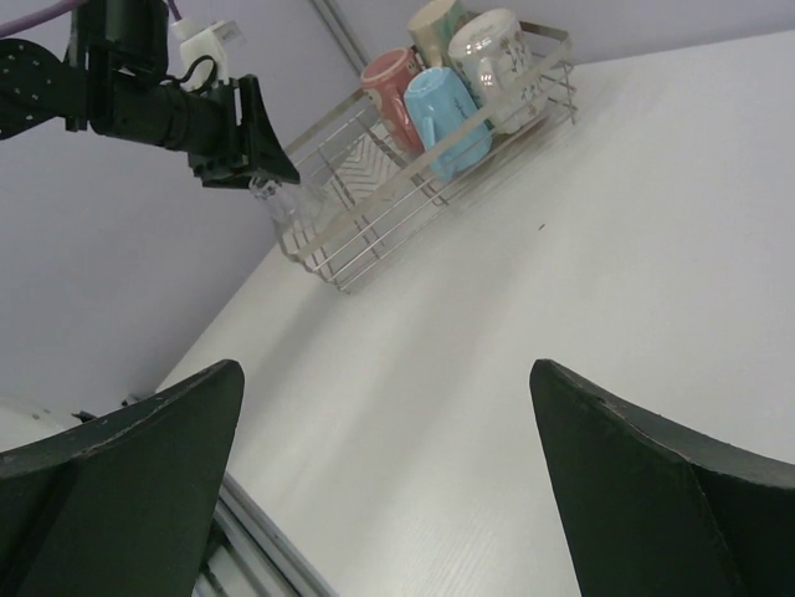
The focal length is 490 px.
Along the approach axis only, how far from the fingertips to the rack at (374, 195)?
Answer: about 0.359 m
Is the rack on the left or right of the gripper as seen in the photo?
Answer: left
